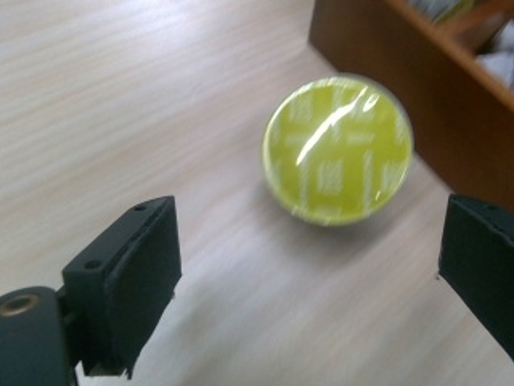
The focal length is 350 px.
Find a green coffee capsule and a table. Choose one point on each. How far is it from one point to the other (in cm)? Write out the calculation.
Green coffee capsule: at (338, 150), depth ≈ 12.7 cm
Table: at (57, 121), depth ≈ 16.1 cm
Offset across the image ≈ 12.6 cm
Depth offset = 16.1 − 12.7 = 3.4 cm
Distance = √(offset across the image² + depth offset²) = √(12.6² + 3.4²) = 13.1 cm
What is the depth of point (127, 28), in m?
0.192
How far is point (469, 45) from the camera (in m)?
0.147
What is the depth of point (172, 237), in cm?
9.3
